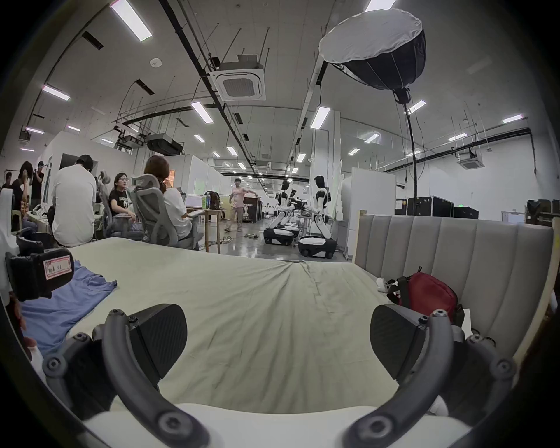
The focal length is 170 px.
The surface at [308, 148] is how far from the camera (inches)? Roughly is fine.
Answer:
259 in
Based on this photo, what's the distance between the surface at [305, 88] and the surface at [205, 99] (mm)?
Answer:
3086 mm
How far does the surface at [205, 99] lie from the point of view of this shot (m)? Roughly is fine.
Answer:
3.79 m
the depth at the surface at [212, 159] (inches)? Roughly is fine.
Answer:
284 in
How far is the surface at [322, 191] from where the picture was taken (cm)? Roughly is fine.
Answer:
294 cm
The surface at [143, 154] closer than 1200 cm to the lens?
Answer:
Yes
